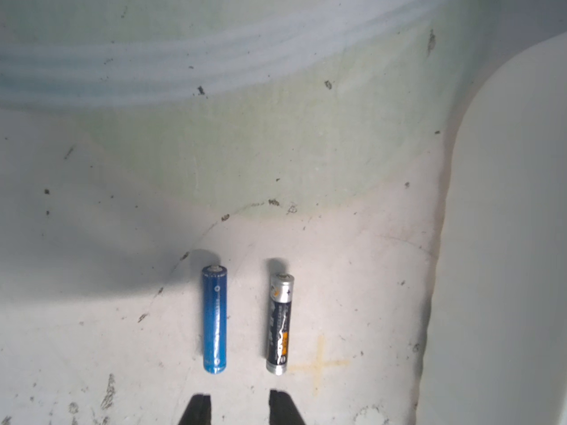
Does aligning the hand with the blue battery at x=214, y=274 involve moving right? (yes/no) No
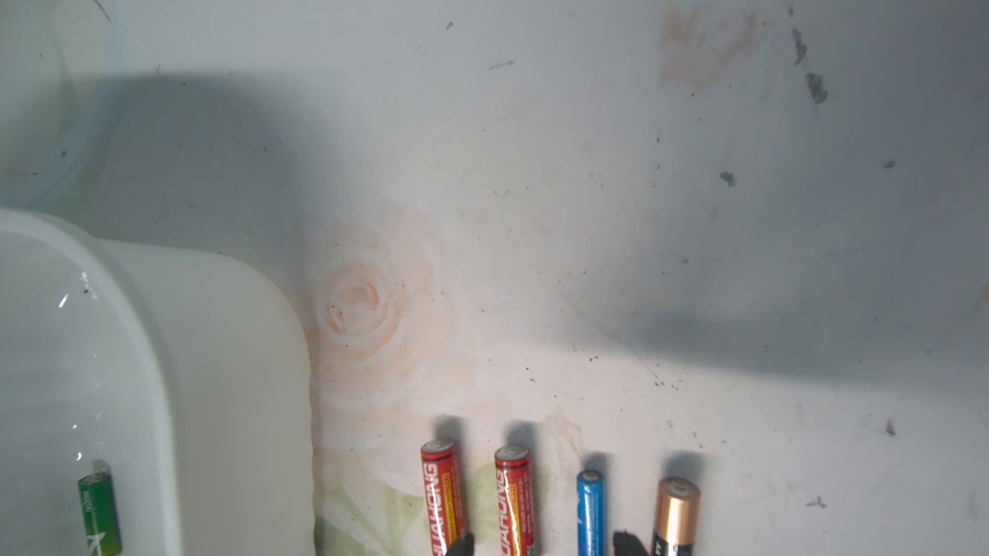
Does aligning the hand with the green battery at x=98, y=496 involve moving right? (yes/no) No
